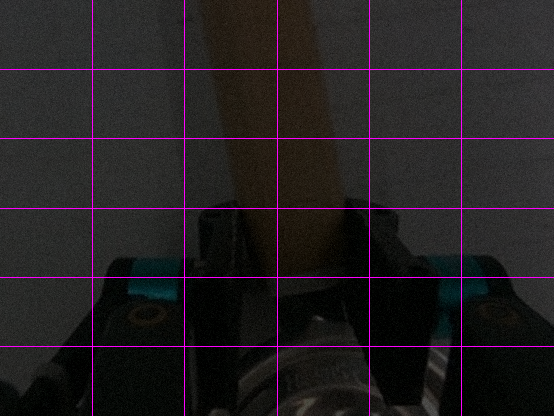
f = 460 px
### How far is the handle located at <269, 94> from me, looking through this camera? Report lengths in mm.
83 millimetres.

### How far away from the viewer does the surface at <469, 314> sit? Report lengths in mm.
62 millimetres.

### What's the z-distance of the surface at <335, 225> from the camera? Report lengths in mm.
84 millimetres.

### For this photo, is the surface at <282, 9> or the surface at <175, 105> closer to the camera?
The surface at <282, 9>.

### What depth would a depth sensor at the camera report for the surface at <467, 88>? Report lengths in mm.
115 millimetres.

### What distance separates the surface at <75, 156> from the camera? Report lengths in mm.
105 millimetres.

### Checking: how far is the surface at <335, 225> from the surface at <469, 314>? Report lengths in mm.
29 millimetres.

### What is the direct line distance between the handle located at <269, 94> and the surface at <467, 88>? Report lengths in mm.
57 millimetres.

